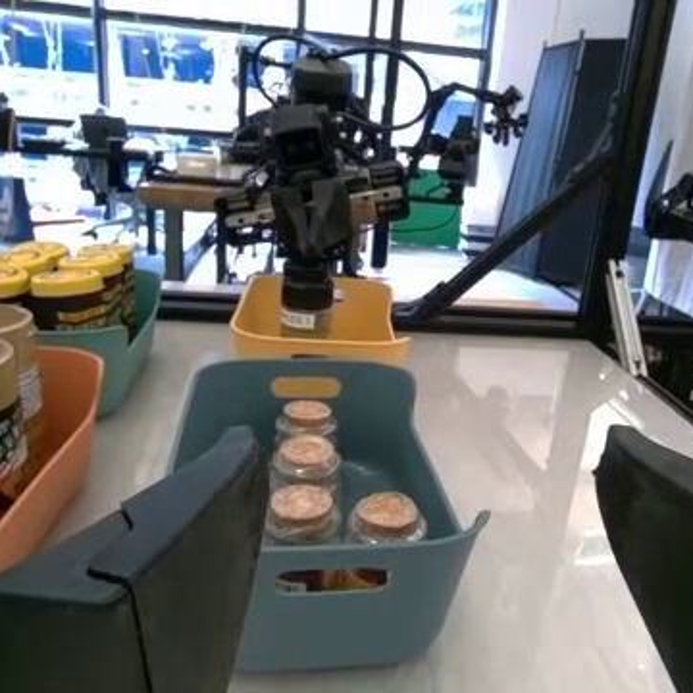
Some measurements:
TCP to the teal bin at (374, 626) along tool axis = 123 mm
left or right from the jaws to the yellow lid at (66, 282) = left
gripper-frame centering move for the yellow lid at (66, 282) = left by 237 mm; down by 52 mm
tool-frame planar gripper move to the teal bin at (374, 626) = left by 10 mm; down by 155 mm
